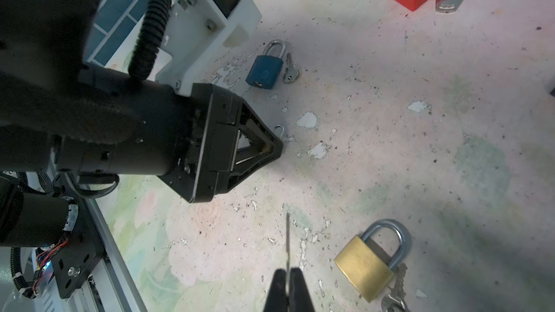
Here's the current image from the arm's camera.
Q: Does the small blue padlock near (267,66) lie closer to the camera than the small brass padlock near (367,271), or farther from it?
A: farther
Q: right or left: where does the small brass padlock near (367,271) have to go to get to the small blue padlock near (267,66)?
A: left
Q: Given the silver key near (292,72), is the small brass padlock near (367,271) down or up from it in the picture?
A: down
Q: Thinking about the silver key, would the small brass padlock near (367,271) need to go farther away from the camera or closer to the camera to end up in the same spot?
A: farther
